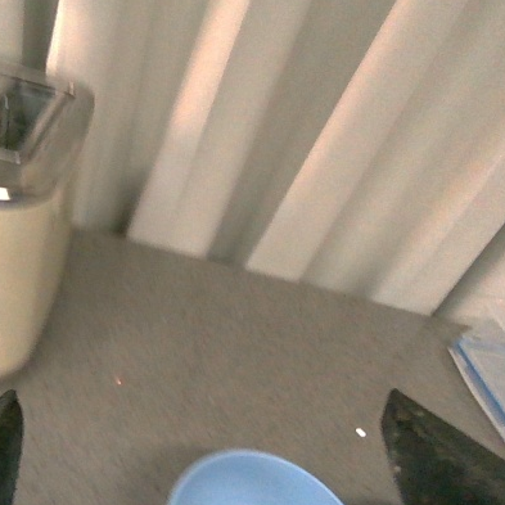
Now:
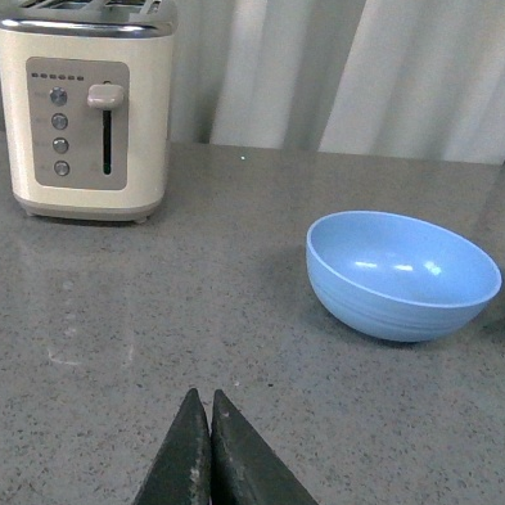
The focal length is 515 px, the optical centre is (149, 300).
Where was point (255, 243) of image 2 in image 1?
[128, 436]
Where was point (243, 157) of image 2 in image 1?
[157, 269]
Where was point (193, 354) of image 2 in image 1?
out of view
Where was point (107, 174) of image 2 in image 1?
out of view
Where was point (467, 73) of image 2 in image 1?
[413, 220]
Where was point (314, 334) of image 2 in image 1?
out of view
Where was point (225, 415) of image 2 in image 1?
on the gripper
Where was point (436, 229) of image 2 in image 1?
[327, 502]
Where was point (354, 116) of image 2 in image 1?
[288, 240]
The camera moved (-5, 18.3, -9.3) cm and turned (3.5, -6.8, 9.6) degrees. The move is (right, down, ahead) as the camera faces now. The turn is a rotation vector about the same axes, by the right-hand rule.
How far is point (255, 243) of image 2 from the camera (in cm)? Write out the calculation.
Same point in image 1: (128, 436)
Lens distortion: small
Corrected for the turn = (128, 436) rotated by (-3.5, 6.8, -9.6) degrees = (215, 467)
Shift in y = 467 − 243 = 224 px
Pixels from centre = 467 − 300 = 167 px
Depth = (focal length × move down − pixels from centre × move ahead) ÷ shift = (515 × 18.3 − 167 × (-9.3)) ÷ 224 = (9424.5 − (-1553.1)) ÷ 224 = 10977.6 ÷ 224 = 49.0 cm
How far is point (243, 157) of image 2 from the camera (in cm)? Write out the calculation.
Same point in image 1: (157, 269)
Lens distortion: small
Corrected for the turn = (157, 269) rotated by (-3.5, 6.8, -9.6) degrees = (215, 294)
Shift in y = 294 − 157 = 137 px
Pixels from centre = 294 − 300 = -6 px
Depth = (focal length × move down − pixels from centre × move ahead) ÷ shift = (515 × 18.3 − (-6) × (-9.3)) ÷ 137 = (9424.5 − 55.8) ÷ 137 = 9368.7 ÷ 137 = 68.4 cm
